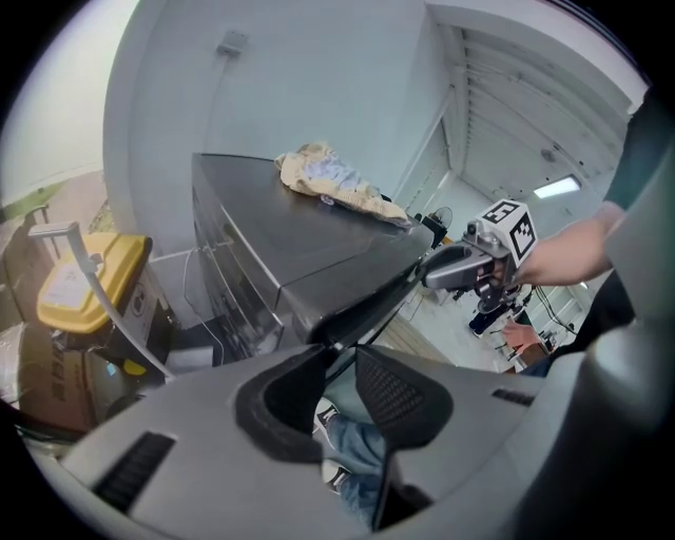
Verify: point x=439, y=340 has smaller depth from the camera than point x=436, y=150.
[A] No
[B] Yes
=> [B]
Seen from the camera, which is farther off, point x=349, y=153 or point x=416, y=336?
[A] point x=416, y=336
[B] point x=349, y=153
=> [A]
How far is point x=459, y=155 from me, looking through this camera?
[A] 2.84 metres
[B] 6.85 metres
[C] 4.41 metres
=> [A]
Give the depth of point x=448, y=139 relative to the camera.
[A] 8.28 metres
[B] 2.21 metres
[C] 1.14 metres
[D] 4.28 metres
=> [B]
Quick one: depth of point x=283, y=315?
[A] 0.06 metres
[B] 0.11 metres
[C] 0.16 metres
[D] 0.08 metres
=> [B]
